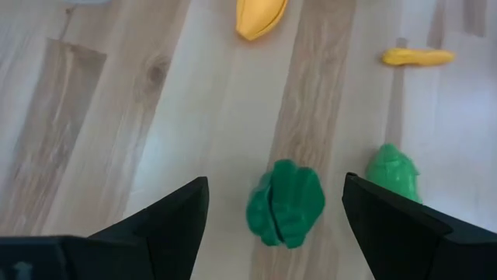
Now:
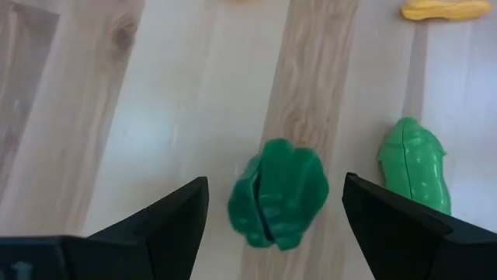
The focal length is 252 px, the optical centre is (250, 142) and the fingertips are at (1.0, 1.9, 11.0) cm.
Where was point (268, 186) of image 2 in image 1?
[278, 196]
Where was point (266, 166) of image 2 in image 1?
[276, 181]
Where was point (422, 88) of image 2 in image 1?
[401, 120]
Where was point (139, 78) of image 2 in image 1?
[169, 107]
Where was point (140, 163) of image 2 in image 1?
[170, 176]
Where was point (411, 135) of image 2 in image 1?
[392, 158]
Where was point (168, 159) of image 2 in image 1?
[193, 173]
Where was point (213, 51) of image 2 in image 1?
[231, 86]
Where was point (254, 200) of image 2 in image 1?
[268, 207]
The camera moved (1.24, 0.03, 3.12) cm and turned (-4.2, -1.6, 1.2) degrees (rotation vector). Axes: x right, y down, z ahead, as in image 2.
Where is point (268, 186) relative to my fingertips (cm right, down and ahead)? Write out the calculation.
Match in image 1: (278, 196)
Lens distortion: small
Without the rotation = (278, 196) rotated by (4.2, 1.6, -1.2) degrees = (286, 176)
Shift in x = 286 - 268 = 18 px
Pixels from centre = 286 - 250 = 36 px
Depth = (focal length · move right - pixels from centre · move ahead) / shift = (252 · 1.24 - 36 · 3.12) / 18 = (312.48 - 112.32) / 18 = 200.16 / 18 = 11.1 cm
Right of the camera = (x - centre x) · depth / focal length = (268 - 250) · 11.1 / 252 = 0.8 cm
Down from the camera = (y - centre y) · depth / focal length = (186 - 142) · 11.1 / 252 = 1.9 cm
Offset = (right, down, depth) - fingertips = (0.8, 1.9, 11.1) - (1.0, 1.9, 11.0) = (-0.2, 0.0, 0.1) cm
Between the fingers? yes
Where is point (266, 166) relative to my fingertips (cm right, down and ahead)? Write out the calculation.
Match in image 1: (276, 181)
Lens distortion: small
Without the rotation = (276, 181) rotated by (4.2, 1.6, -1.2) degrees = (284, 162)
Shift in x = 284 - 266 = 18 px
Pixels from centre = 284 - 250 = 34 px
Depth = (focal length · move right - pixels from centre · move ahead) / shift = (252 · 1.24 - 34 · 3.12) / 18 = (312.48 - 106.08) / 18 = 206.4 / 18 = 11.5 cm
Right of the camera = (x - centre x) · depth / focal length = (266 - 250) · 11.5 / 252 = 0.7 cm
Down from the camera = (y - centre y) · depth / focal length = (166 - 142) · 11.5 / 252 = 1.1 cm
Offset = (right, down, depth) - fingertips = (0.7, 1.1, 11.5) - (1.0, 1.9, 11.0) = (-0.3, -0.8, 0.5) cm
Between the fingers? maybe
